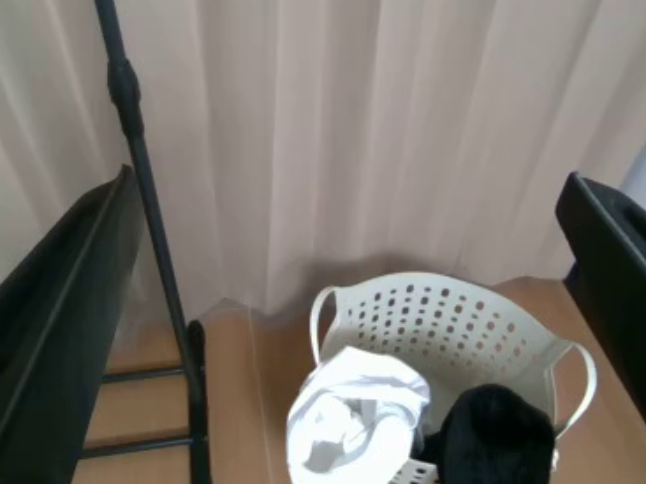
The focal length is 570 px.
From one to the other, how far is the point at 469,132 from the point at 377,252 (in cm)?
36.3

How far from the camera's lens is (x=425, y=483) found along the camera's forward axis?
94.0cm

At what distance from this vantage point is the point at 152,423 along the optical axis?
1231mm

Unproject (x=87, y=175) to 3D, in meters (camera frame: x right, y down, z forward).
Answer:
(-0.427, -0.121, 1.031)

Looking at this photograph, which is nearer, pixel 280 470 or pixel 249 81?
pixel 249 81

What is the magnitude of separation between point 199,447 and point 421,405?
0.50 meters

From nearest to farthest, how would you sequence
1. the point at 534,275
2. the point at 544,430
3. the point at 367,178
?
the point at 544,430
the point at 367,178
the point at 534,275

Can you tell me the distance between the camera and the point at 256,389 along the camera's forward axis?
1.30m

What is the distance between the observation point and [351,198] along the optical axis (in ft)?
3.78

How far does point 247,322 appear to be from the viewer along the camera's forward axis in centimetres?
141.6

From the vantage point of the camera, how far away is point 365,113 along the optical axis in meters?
0.98

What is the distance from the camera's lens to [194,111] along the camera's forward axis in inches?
39.53

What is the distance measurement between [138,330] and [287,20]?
856mm

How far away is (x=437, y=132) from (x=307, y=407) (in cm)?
55.2

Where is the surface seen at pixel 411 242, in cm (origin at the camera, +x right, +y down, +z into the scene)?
(20.7, 0.0, 134.5)

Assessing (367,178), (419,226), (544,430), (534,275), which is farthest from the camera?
(534,275)

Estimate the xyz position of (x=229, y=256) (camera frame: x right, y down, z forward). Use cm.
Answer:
(-21.0, 3.2, 130.9)

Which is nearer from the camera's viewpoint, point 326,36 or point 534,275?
point 326,36

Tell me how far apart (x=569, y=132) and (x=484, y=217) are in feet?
0.88

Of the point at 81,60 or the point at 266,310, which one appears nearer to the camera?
the point at 81,60

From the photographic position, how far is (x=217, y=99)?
97.9 cm

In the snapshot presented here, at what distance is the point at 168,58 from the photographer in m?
0.90

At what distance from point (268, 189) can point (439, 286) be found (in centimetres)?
38.6
